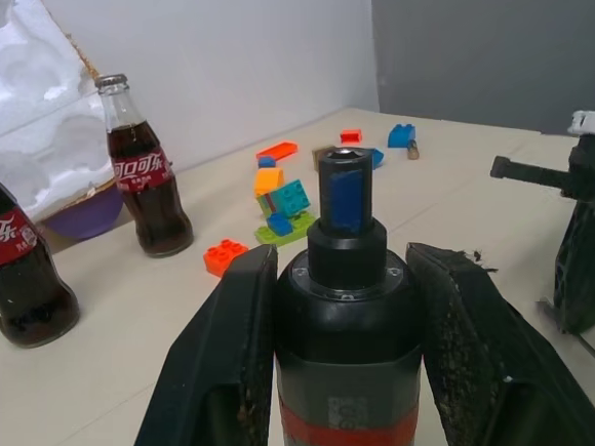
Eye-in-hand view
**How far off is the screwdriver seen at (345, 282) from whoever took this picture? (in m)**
Roughly 0.080 meters.

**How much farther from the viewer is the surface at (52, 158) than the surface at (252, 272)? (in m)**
By about 0.380 meters.

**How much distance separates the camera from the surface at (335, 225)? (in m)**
It's 0.079 meters away.

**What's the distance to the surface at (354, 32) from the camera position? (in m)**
I'd estimate 0.833 meters.

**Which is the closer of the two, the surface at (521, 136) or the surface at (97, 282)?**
Pretty sure it's the surface at (97, 282).

